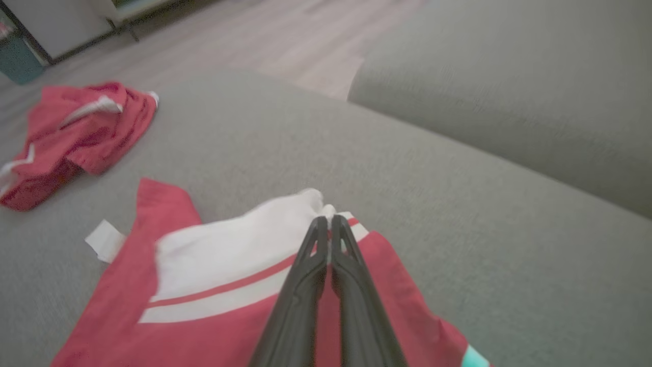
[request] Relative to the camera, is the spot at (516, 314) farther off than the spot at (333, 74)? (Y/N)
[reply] N.
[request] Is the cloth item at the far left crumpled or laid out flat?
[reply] Crumpled
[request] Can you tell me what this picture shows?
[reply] A dark gripper reaches over a red and white piece of cloth on a grey couch-like surface, with another red and white cloth bunched up at the left.
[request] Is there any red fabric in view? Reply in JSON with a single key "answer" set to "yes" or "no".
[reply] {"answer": "yes"}
